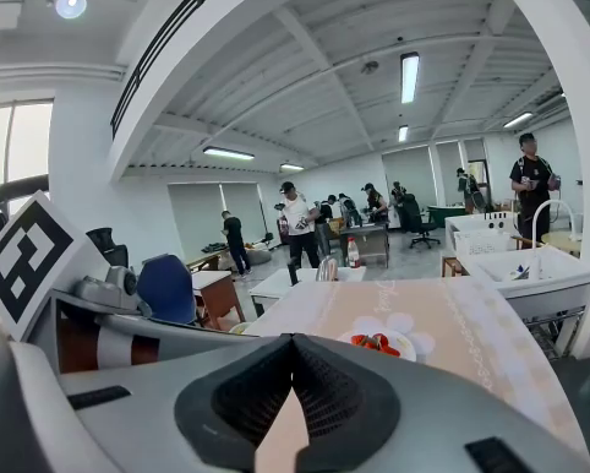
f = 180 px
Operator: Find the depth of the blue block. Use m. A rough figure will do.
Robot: The camera can't see the blue block from here.
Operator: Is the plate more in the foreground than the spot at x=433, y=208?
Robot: Yes
